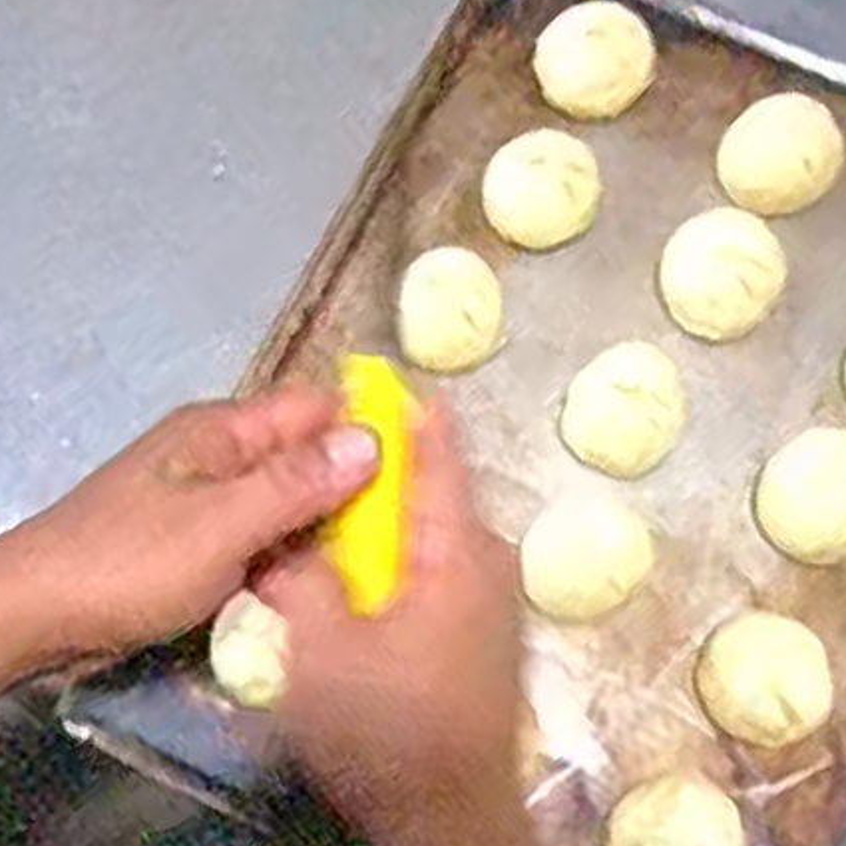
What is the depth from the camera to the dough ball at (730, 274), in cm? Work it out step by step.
Edge pixels: (722, 206), (722, 342)
Physical size parallel to the image plane ≈ 6.2 cm
Apparent size = 342 − 206 = 136 px
Focal length ≈ 1300 px
Distance from the camera = focal length × physical size ÷ apparent size = 1300 × 6.2 ÷ 136 = 59.3 cm
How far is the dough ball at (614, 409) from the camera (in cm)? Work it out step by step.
Edge pixels: (624, 341), (624, 479)
Physical size parallel to the image plane ≈ 6.1 cm
Apparent size = 479 − 341 = 138 px
Distance from the camera = focal length × physical size ÷ apparent size = 1300 × 6.1 ÷ 138 = 57.5 cm
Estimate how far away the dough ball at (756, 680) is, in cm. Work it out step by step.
Edge pixels: (694, 681), (834, 682)
Physical size parallel to the image plane ≈ 6.0 cm
Apparent size = √((834 − 694)² + (682 − 681)²) = 140 px
Distance from the camera = focal length × physical size ÷ apparent size = 1300 × 6.0 ÷ 140 = 55.7 cm
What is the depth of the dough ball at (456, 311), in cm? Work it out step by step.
Edge pixels: (448, 246), (448, 375)
Physical size parallel to the image plane ≈ 5.8 cm
Apparent size = 375 − 246 = 129 px
Distance from the camera = focal length × physical size ÷ apparent size = 1300 × 5.8 ÷ 129 = 58.4 cm
